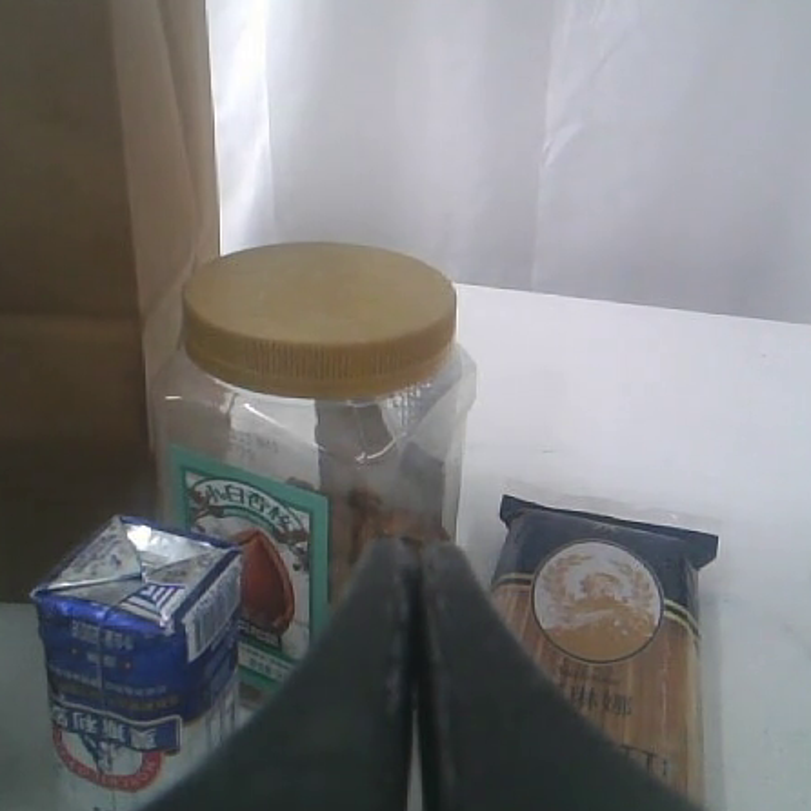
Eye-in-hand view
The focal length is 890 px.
<question>Operator question: how far should I jog the arm left/right and up/down to center on the brown paper bag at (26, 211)?
[A] right by 12 cm, then up by 2 cm
[B] left by 12 cm, then up by 2 cm</question>
<answer>B</answer>
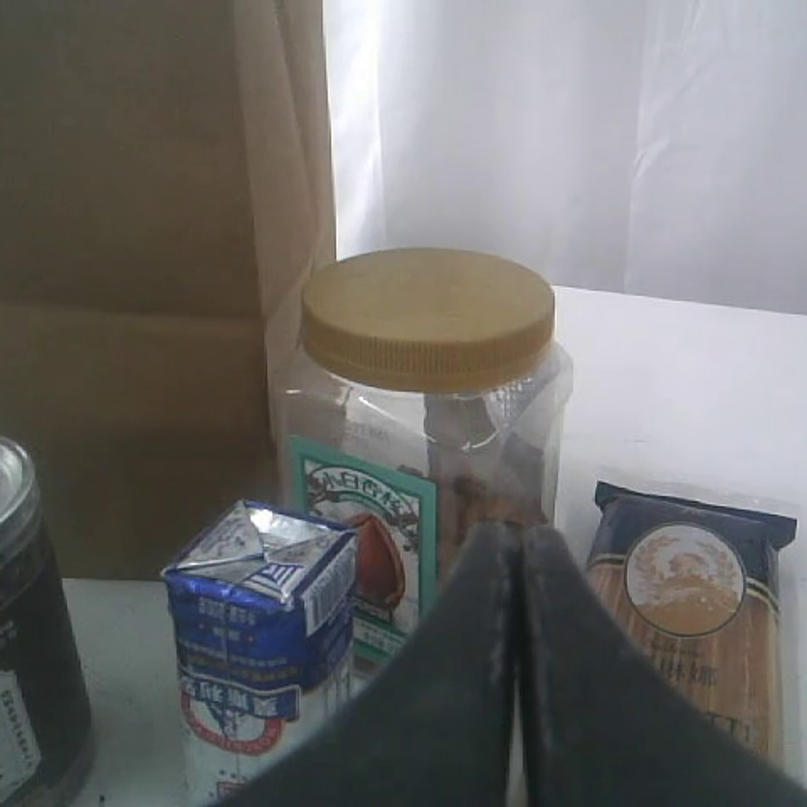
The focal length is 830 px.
<question>Operator question: how far should I jog the arm left/right and up/down to center on the brown paper bag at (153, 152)?
[A] left by 12 cm, then up by 4 cm
[B] right by 12 cm, then down by 4 cm
[C] left by 12 cm, then down by 4 cm
[D] right by 12 cm, then up by 4 cm</question>
<answer>A</answer>
